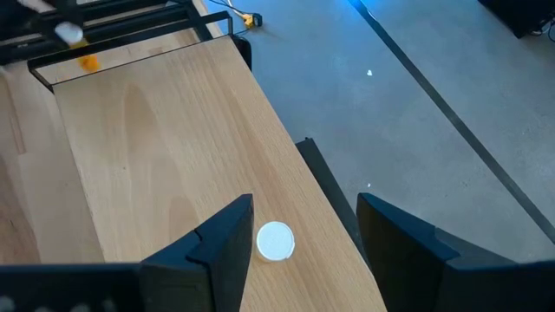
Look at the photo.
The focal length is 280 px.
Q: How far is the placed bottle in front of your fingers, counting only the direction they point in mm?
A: 64 millimeters.
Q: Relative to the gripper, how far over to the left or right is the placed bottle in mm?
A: Left: 15 millimeters.
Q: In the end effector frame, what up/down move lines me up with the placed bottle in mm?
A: Down: 67 millimeters.
